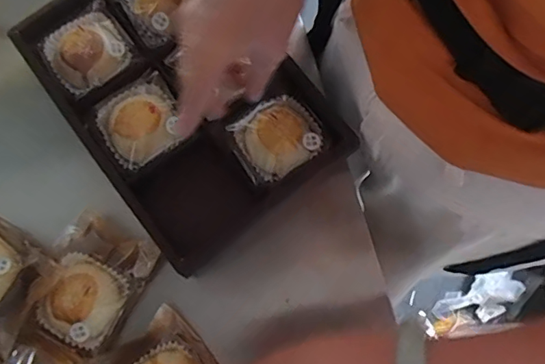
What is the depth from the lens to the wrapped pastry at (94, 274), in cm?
39.9
